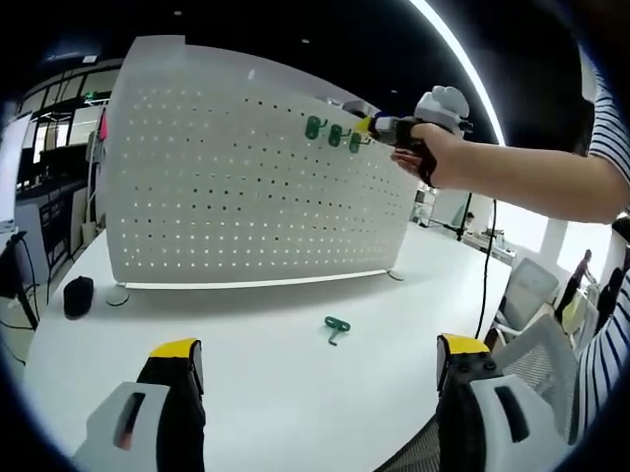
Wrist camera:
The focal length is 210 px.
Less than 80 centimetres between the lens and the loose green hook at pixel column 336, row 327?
Yes

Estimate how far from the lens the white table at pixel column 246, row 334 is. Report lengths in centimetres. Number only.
27.5

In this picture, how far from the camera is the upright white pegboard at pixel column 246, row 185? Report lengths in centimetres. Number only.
32.9

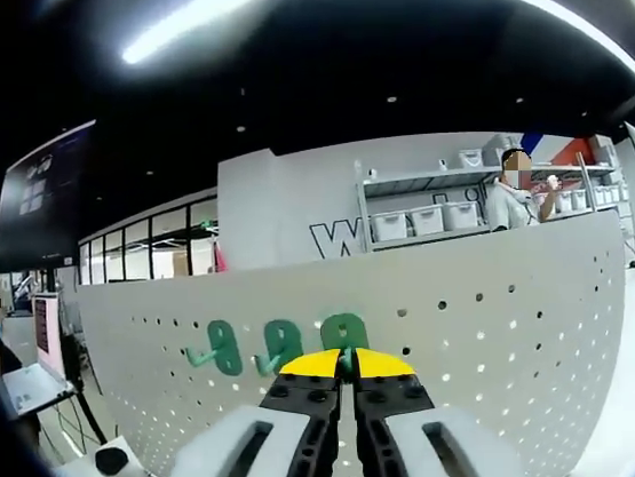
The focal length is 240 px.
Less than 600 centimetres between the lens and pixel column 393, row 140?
Yes

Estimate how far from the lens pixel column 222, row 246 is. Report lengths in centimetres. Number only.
273.8

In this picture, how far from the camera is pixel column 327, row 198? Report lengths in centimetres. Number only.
270.3

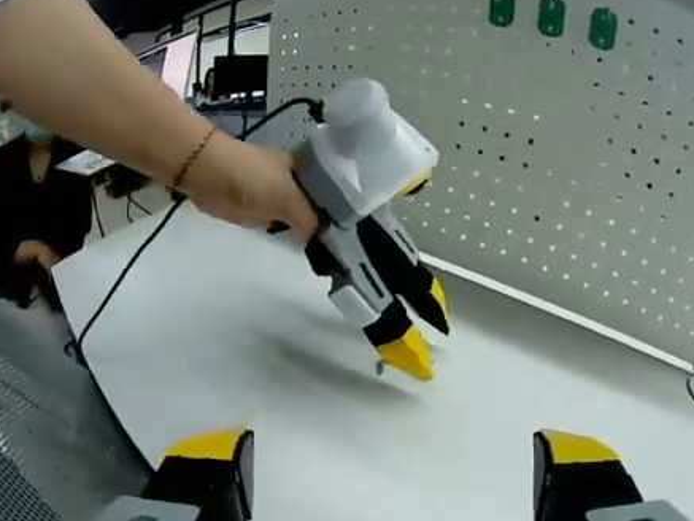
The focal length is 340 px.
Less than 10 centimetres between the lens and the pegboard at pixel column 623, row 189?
No

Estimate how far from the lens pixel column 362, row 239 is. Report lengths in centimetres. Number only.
26.3

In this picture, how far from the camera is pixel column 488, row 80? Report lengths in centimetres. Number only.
28.3

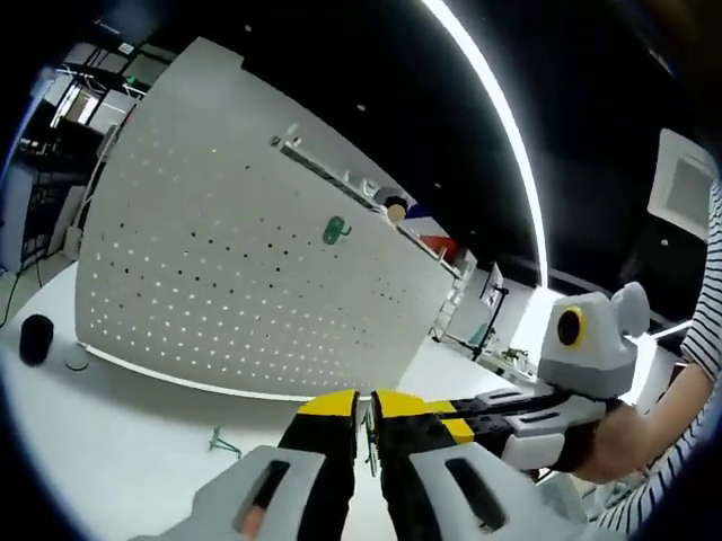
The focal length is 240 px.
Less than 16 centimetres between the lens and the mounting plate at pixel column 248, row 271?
No

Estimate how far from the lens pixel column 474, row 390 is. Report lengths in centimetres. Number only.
96.5

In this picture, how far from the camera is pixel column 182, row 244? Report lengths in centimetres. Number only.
23.0

